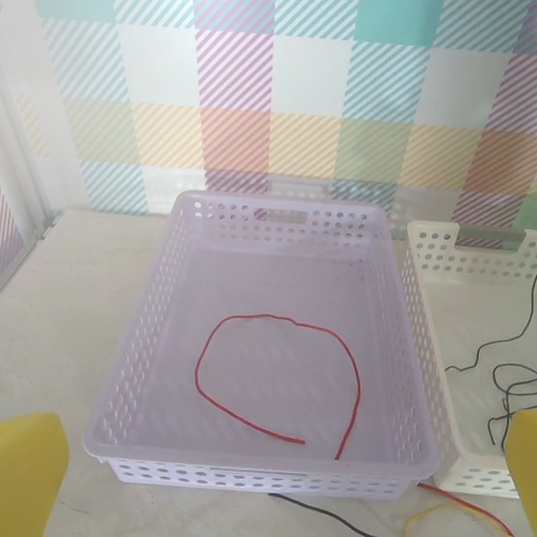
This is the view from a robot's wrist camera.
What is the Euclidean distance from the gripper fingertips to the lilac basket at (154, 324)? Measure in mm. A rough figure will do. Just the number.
381
